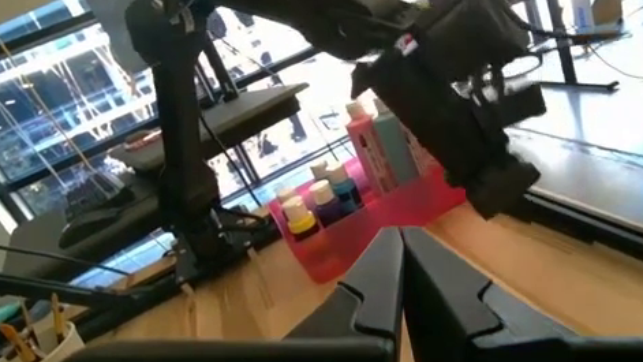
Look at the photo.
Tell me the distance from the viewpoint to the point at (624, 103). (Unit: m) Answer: 2.42
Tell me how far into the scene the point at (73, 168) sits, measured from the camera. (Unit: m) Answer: 3.40
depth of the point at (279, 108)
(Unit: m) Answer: 1.12
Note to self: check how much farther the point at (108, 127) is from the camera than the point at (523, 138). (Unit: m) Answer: 0.79
